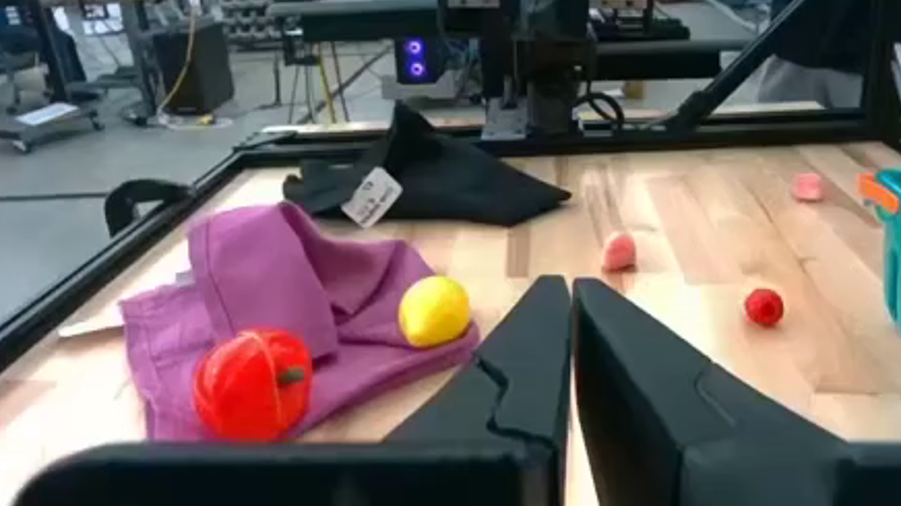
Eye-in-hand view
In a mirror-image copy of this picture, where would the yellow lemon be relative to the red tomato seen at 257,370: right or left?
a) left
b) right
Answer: a
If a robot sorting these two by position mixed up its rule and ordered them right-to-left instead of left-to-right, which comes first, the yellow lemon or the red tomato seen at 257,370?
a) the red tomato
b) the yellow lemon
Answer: b
